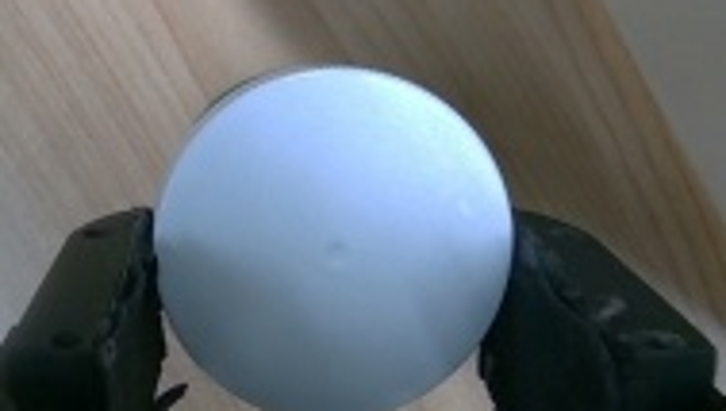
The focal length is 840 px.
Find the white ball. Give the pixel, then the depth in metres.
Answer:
(332, 240), 0.089 metres

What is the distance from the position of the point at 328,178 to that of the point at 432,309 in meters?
0.018

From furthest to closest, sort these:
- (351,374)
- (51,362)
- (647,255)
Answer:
1. (647,255)
2. (351,374)
3. (51,362)

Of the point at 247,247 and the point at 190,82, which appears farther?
the point at 190,82

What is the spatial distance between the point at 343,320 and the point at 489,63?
71 millimetres

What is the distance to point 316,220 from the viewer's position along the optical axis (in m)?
0.088

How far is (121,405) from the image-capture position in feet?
0.243

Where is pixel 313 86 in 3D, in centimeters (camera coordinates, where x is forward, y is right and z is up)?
(8.8, -0.5, 1.2)

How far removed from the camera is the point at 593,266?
89 mm

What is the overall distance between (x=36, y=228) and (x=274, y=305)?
6.8 cm

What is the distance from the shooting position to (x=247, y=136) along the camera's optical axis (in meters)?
0.088

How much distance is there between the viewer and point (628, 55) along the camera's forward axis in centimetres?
15.1

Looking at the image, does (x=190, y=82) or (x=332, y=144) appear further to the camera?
(x=190, y=82)

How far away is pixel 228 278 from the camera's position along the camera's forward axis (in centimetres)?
8.8

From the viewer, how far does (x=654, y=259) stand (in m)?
0.157

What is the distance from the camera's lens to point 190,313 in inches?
3.47

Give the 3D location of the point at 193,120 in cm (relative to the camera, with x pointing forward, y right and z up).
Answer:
(13.9, -2.9, 1.4)

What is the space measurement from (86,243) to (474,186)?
0.141ft
